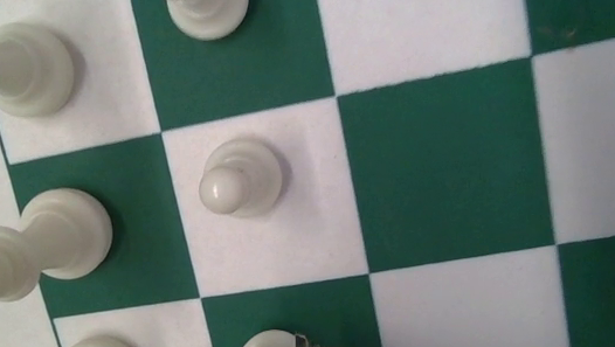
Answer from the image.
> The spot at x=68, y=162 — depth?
107 mm
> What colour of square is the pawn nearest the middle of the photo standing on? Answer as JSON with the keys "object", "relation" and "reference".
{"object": "pawn", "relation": "on", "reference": "white square"}
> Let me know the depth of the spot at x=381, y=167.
102 mm
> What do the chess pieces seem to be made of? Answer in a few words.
Smooth, shiny plastic
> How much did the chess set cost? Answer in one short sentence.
The photo doesn't show what the chess set cost, so I can't tell.
